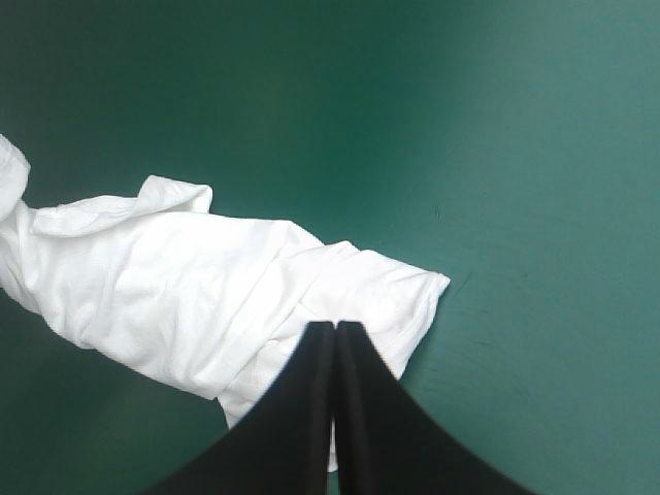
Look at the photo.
Could you work out how far sideways the hand needs to shift to line up with the T-shirt at (185, 288)?
A. left: 4.4 inches
B. right: 4.4 inches
Answer: A. left: 4.4 inches
How far does the TCP still need to travel forward to reach the level of the T-shirt at (185, 288)?
A. 9.6 inches
B. 6.0 inches
Answer: A. 9.6 inches
